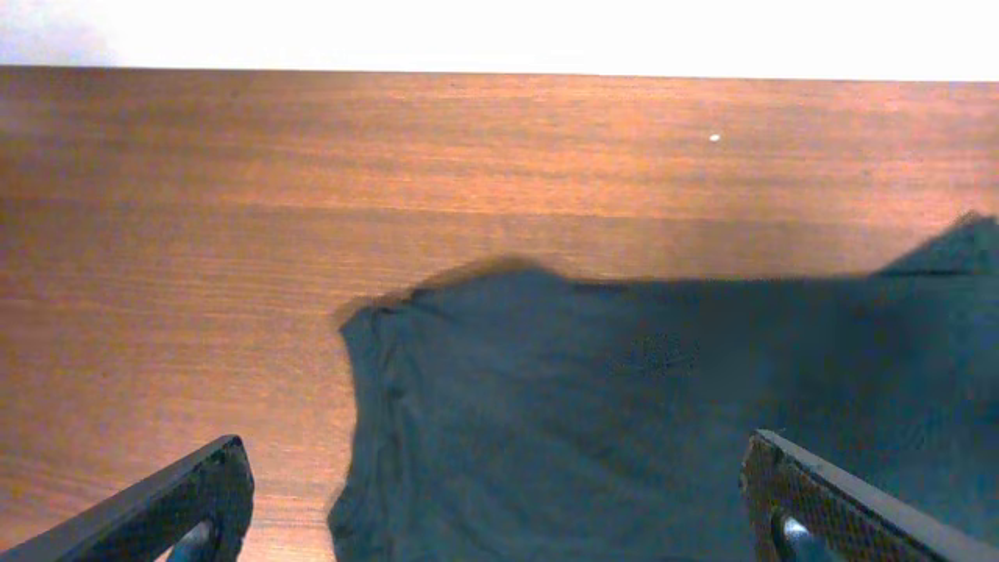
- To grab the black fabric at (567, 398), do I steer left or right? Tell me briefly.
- Right.
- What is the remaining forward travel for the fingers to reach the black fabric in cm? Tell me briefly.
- 25.1 centimetres more.
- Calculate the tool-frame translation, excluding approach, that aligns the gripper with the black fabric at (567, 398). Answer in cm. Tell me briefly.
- It's 5.3 centimetres right and 18.9 centimetres down.
